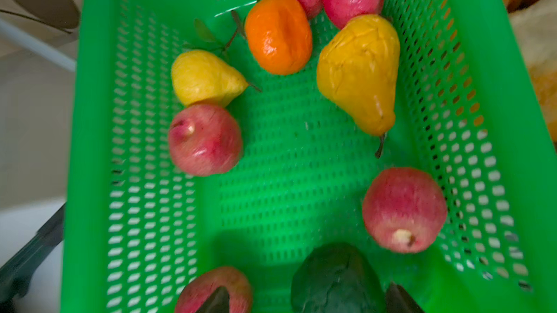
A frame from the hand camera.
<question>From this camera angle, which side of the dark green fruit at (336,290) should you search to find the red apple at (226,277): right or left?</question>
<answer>left</answer>
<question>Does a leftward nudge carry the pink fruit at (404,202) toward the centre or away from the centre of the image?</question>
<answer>toward the centre</answer>
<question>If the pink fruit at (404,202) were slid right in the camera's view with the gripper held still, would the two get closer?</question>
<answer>no</answer>
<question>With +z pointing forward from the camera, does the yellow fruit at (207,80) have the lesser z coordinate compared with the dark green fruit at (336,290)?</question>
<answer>no</answer>
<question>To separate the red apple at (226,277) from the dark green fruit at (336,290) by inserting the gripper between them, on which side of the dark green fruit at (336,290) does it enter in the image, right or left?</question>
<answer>left</answer>
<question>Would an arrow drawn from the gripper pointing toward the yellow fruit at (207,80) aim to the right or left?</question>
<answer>left</answer>
